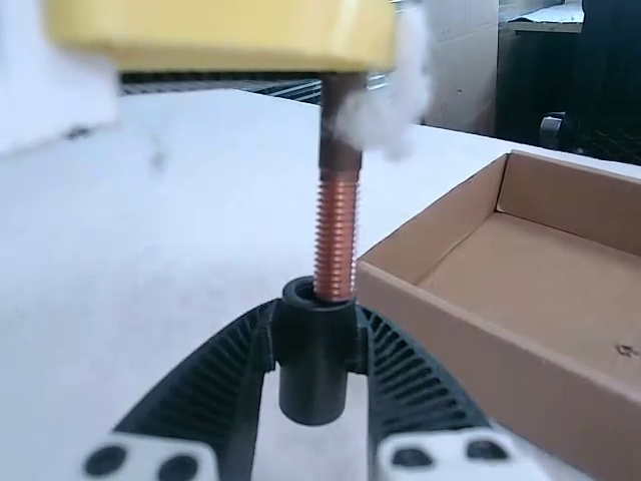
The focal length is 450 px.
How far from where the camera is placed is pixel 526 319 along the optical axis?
212 millimetres

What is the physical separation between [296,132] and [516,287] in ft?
0.981

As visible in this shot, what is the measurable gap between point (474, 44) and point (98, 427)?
1.158m

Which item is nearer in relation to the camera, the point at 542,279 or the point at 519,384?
the point at 519,384

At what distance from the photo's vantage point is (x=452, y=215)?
0.245 metres

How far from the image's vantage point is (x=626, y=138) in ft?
2.060

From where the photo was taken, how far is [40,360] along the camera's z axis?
208mm

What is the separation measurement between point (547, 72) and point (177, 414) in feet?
4.806

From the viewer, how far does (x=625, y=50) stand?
58.1 cm

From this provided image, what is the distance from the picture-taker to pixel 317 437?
168 millimetres

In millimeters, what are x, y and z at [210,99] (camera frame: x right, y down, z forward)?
(-155, -184, 589)

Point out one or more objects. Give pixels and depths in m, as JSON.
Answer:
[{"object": "black sleeve", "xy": [313, 360], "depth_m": 0.112}, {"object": "box", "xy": [451, 352], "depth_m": 0.156}]

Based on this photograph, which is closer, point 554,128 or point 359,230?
point 359,230

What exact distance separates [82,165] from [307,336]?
38.3 centimetres

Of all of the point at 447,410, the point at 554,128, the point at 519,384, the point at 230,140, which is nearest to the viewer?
the point at 447,410

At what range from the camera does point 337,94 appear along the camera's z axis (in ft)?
0.296

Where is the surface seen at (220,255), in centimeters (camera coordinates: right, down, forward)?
(-6.7, 0.9, 27.7)

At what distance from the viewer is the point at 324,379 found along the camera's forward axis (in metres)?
0.114
